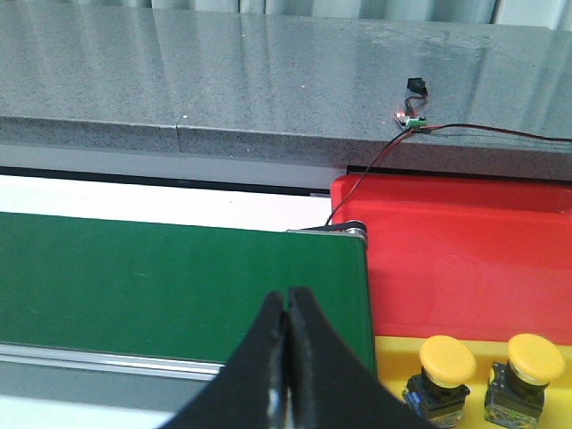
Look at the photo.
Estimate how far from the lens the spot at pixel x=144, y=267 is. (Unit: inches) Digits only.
15.2

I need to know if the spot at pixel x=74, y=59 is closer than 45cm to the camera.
nope

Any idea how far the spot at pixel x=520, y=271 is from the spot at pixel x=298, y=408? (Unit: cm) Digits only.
48.4

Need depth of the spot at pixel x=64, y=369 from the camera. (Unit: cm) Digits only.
33.3

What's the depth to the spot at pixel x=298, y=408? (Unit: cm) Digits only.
8.3

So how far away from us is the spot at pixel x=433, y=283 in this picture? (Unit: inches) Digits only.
18.6

